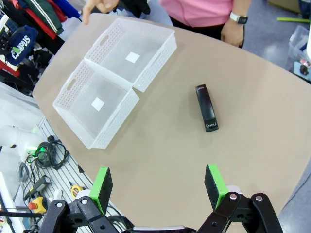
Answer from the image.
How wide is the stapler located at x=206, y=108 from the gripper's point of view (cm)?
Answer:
3.1 cm
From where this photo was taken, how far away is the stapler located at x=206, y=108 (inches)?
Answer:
16.2 in
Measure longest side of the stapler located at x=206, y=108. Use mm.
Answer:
121 mm
